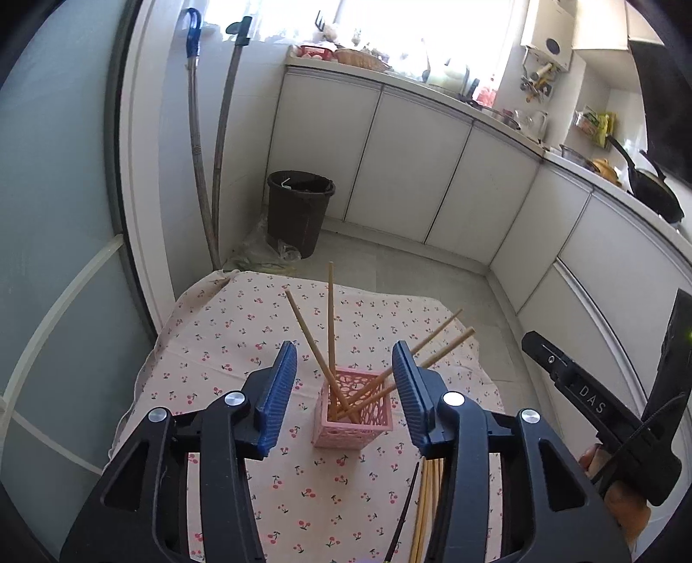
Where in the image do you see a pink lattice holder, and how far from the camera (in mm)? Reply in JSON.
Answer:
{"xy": [354, 414], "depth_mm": 291}

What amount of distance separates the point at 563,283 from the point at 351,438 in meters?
0.935

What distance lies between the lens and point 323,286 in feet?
1.809

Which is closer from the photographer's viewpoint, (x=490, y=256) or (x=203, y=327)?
(x=203, y=327)

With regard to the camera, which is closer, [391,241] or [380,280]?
[380,280]

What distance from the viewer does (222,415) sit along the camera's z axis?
7.0 centimetres

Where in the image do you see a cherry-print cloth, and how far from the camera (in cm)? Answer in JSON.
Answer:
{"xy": [242, 334], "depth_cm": 41.6}

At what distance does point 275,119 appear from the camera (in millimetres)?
944

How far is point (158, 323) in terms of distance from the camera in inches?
14.33

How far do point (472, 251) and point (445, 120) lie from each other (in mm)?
671

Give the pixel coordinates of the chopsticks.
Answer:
(331,329)

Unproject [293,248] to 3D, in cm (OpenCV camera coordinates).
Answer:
(-19.3, -12.7, 96.6)

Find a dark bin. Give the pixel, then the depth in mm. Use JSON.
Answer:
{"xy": [299, 212], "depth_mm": 907}

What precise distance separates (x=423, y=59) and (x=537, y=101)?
79.5 centimetres

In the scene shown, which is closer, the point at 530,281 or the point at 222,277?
the point at 222,277

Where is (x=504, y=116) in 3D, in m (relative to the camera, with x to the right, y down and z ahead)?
(0.782, -0.818, 0.951)

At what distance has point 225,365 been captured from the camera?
0.363 meters

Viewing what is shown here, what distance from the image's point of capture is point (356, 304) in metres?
0.534

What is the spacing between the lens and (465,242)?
123.2cm

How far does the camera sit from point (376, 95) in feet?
2.826

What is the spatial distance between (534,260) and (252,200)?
4.020ft
